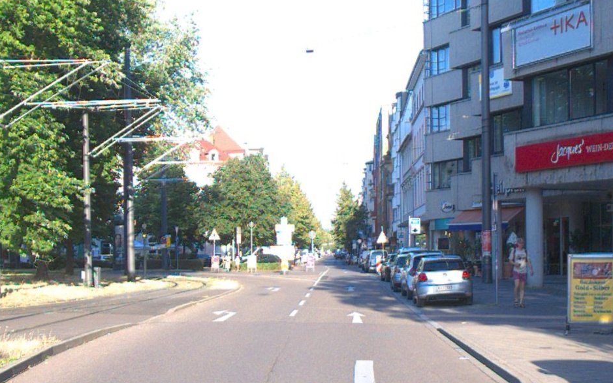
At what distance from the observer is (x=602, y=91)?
135 ft

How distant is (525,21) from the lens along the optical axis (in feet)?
128

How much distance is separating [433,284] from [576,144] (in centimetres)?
841

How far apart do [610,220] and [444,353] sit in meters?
38.4

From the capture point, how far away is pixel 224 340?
19.2m

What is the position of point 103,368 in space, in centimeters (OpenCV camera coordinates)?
(-275, 228, 1409)

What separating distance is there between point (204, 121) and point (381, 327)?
53832mm

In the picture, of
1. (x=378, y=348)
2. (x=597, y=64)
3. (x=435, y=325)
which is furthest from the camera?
(x=597, y=64)

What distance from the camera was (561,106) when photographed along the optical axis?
40.3 m

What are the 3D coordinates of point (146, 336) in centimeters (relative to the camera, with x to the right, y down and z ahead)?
(-306, 265, 2003)

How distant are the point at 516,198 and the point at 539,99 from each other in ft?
28.0

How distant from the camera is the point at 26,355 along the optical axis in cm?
1472

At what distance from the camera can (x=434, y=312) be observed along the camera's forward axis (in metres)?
28.8

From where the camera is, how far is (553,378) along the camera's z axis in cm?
1241

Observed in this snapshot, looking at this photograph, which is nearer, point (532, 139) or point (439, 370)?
point (439, 370)

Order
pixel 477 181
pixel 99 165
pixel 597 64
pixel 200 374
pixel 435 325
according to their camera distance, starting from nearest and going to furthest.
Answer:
pixel 200 374 → pixel 435 325 → pixel 597 64 → pixel 99 165 → pixel 477 181

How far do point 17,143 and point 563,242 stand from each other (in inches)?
1483

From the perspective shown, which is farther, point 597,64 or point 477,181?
point 477,181

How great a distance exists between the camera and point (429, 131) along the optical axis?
78081 millimetres

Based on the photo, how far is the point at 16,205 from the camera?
119 ft

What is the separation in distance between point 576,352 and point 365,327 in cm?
659

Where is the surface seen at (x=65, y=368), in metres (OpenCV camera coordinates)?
(-3.24, 2.28, 14.03)

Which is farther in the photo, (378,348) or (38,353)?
(378,348)
